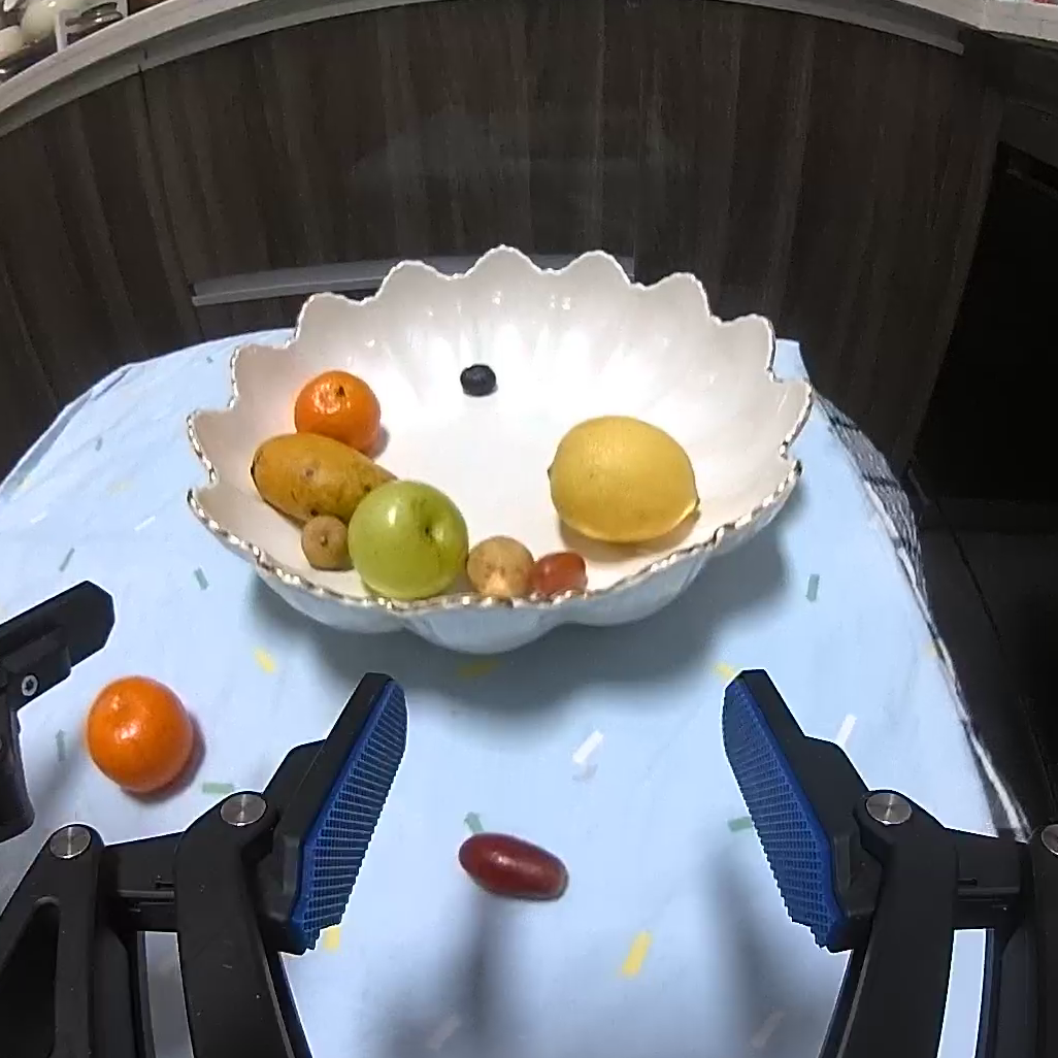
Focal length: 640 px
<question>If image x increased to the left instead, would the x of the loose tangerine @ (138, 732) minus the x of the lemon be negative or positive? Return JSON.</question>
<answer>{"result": "positive"}</answer>
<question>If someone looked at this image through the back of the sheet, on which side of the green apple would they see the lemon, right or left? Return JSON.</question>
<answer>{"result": "left"}</answer>
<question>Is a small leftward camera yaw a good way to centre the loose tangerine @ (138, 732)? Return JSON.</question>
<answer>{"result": "yes"}</answer>
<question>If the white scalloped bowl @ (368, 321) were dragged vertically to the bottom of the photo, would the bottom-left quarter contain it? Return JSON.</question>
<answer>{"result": "yes"}</answer>
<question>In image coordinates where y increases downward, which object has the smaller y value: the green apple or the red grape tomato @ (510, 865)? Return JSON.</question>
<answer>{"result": "the green apple"}</answer>
